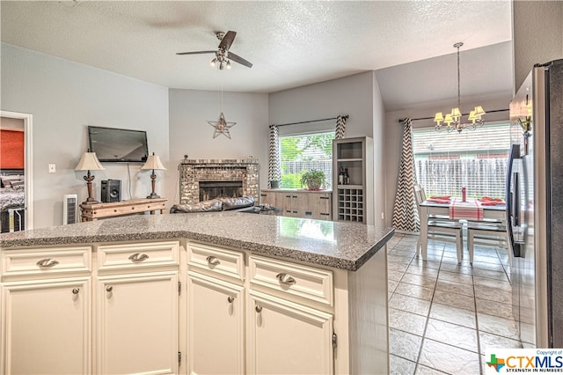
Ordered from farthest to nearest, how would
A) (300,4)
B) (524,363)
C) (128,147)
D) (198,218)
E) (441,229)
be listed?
(128,147) > (441,229) > (300,4) > (198,218) > (524,363)

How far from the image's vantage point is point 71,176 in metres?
4.29

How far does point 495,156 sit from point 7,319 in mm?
6375

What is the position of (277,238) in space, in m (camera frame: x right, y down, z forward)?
(-0.02, 0.25, 1.34)

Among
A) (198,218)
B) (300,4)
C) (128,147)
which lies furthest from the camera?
(128,147)

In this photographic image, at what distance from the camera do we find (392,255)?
13.5 ft

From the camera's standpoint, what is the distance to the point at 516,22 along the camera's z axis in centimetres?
211

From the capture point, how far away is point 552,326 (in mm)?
1270

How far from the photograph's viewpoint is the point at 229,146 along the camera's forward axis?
19.8 feet

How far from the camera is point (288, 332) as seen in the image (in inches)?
45.9

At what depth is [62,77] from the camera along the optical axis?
4172 mm

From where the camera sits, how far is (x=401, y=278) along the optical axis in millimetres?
3205

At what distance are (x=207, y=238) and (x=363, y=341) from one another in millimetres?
871

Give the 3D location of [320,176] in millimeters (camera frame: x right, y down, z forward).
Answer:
(754, -212, 5277)

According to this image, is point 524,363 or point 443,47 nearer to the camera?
point 524,363

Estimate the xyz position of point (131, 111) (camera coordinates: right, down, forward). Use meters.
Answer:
(-2.76, -1.40, 5.04)

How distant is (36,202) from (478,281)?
5818 mm

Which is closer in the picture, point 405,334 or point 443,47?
point 405,334

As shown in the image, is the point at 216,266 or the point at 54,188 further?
the point at 54,188

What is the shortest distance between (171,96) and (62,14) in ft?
8.56

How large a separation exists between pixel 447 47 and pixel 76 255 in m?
4.91

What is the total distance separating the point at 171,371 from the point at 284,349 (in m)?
0.76

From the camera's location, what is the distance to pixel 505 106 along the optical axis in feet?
15.7
